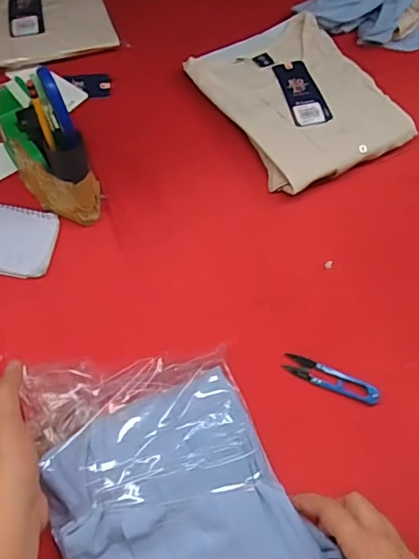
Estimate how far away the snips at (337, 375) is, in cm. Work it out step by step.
Endpoints: (285, 356), (380, 395)
Actual span: about 10.9 cm
Span in the image = sqrt((380 - 285)^2 + (395 - 356)^2) = 103 px
Focal length: about 530 px
Distance = focal length * actual span / span in the image = 530 * 10.9 / 103 = 56.1 cm
